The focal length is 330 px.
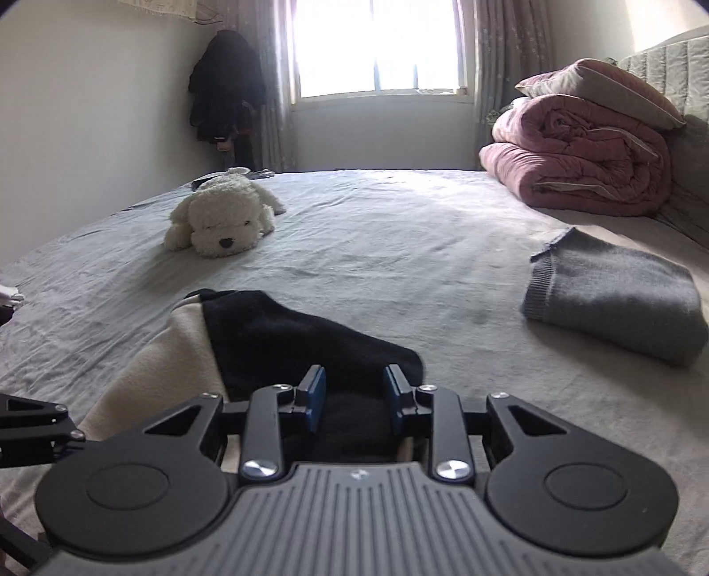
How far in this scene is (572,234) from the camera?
317 mm

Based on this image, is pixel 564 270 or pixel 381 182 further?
pixel 381 182

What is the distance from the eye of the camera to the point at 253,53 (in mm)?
1996

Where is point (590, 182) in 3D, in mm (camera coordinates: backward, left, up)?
(-645, -592, 281)

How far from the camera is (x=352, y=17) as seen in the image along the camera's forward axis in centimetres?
195.9

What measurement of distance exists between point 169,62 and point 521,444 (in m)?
2.743

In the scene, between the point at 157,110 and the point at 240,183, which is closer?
the point at 240,183

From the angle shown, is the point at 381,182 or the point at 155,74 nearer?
the point at 381,182

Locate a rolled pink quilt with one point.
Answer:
[576, 164]

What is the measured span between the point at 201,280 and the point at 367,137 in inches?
88.43

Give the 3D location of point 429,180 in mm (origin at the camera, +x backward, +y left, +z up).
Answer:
(-1043, -243, 379)

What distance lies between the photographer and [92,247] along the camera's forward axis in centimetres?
63.7

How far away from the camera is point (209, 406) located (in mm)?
82

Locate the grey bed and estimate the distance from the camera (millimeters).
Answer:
[377,248], 467 millimeters

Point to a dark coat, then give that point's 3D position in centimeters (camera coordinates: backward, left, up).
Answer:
[226, 102], at (-198.3, 95.3, 140.1)

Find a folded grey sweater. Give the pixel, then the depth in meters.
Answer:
(616, 301), 0.215 meters

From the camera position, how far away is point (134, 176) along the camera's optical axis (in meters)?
1.690

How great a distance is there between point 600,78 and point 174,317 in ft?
3.104

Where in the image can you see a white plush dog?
(222, 222)

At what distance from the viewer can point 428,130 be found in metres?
2.162

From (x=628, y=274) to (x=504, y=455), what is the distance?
29.3 centimetres

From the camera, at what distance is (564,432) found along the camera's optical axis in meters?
0.062
